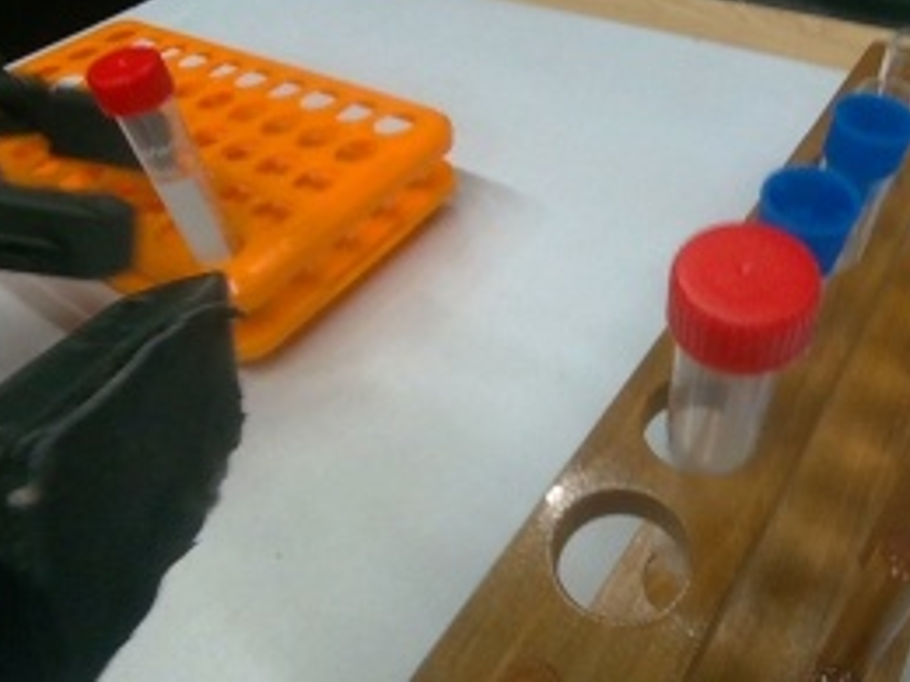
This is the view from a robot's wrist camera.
1. What's the z-distance of the orange perforated rack at pixel (323,148) from the camera? Use inches. Answer in JSON.
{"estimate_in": 12}
2. What is the depth value of the wooden rack at pixel (687,606)? Use inches. Answer in JSON.
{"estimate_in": 5}
3. Which of the blue cap at pixel (806,201) and the red cap at pixel (747,274) is at the greater distance from the camera? Answer in JSON.
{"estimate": "blue cap"}
